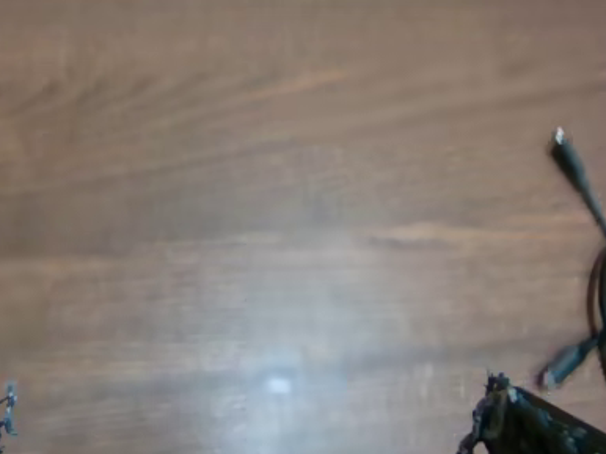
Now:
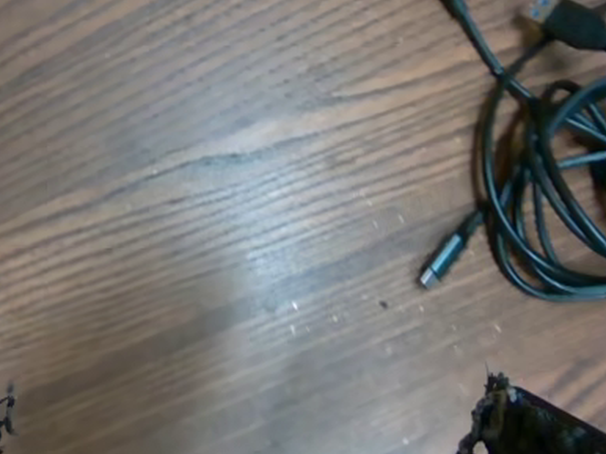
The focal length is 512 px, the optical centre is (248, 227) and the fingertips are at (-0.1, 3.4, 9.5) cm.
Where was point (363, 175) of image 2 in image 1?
[495, 287]
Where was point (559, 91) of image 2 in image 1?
out of view
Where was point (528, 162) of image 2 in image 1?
out of view
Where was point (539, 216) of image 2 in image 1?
out of view
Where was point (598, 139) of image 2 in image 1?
out of view
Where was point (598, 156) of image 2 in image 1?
out of view
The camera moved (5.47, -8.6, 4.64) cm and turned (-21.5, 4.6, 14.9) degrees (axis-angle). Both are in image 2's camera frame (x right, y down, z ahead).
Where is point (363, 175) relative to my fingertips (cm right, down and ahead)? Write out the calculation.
Same point in image 1: (495, 287)
Lens distortion: small
Without the rotation = (495, 287) rotated by (21.5, -4.6, -14.9) degrees = (439, 32)
Shift in y = 32 − 175 = -143 px
Pixels from centre = 32 − 227 = -195 px
Depth = (focal length × move down − pixels from centre × move ahead) / shift = (512 × (-8.6) − (-195) × 4.64) / (-143) = (-4403.2 − (-904.8)) / (-143) = -3498.4 / (-143) = 24.5 cm
Right of the camera = (x − centre x) × depth / focal length = (363 − 248) × 24.5 / 512 = 5.5 cm
Down from the camera = (y − centre y) × depth / focal length = (175 − 227) × 24.5 / 512 = -2.5 cm
Offset = (right, down, depth) − fingertips = (5.5, -2.5, 24.5) − (-0.1, 3.4, 9.5) = (5.6, -5.9, 15.0) cm
Between the fingers? no
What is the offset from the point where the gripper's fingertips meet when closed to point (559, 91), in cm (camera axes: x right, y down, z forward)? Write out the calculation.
Same point in image 1: out of view, so can't triangulate
Depth by eye ≈ 25.4 cm
Right of the camera ≈ 15.6 cm
Down from the camera ≈ -6.8 cm
Offset = (right, down, depth) − fingertips = (15.6, -6.8, 25.4) − (-0.1, 3.4, 9.5) = (15.7, -10.2, 15.9) cm
Between the fingers? no
